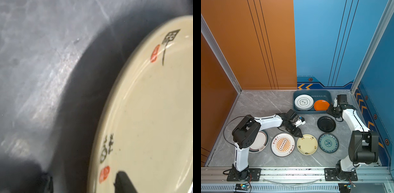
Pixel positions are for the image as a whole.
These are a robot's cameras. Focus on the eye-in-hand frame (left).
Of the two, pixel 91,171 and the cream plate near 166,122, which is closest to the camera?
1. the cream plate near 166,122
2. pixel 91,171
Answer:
2
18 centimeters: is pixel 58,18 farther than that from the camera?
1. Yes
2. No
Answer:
2
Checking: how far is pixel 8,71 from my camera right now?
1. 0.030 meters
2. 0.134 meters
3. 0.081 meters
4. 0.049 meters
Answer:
3
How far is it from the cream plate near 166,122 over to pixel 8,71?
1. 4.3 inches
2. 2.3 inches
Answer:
1
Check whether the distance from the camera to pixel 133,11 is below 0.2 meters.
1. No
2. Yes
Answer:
2
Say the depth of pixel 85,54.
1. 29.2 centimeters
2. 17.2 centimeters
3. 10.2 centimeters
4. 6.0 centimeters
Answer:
3
